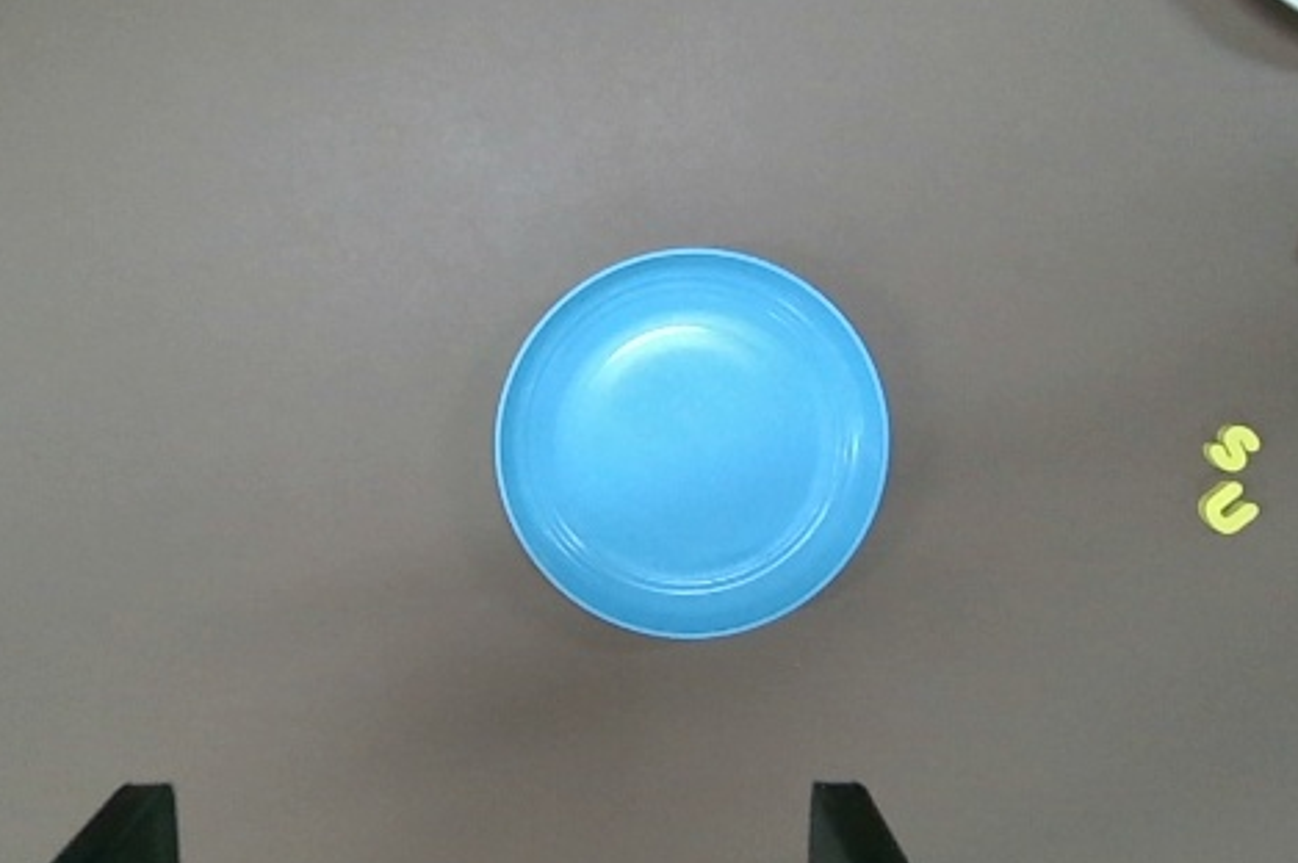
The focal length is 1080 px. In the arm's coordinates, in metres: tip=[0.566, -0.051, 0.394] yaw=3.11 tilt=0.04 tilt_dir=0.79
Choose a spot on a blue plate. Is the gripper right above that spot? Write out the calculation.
Blue plate: at (693, 441)
Going straight down, the gripper lands at: (568, 432)
Gap right in the image: about 0.064 m
Gap up in the image: about -0.006 m
Image right, in the arm's axes = (cos(yaw), sin(yaw)) = (cos(3.11), sin(3.11)) = (-1.000, 0.032)
Image up, in the arm's axes = (-sin(yaw), cos(yaw)) = (-0.032, -1.000)
Move = gap right * image right + gap up * image up = 0.064 * (-1.000, 0.032) + (-0.006) * (-0.032, -1.000) = (-0.064, 0.008) m
Goal = tip + move = (0.566, -0.051) + (-0.064, 0.008) = (0.502, -0.043) m
Length of the move = sqrt((-0.064)^2 + 0.008^2) = 0.064 m
Lined up (within 0.02 m)? 0.064 >= 0.02, so no
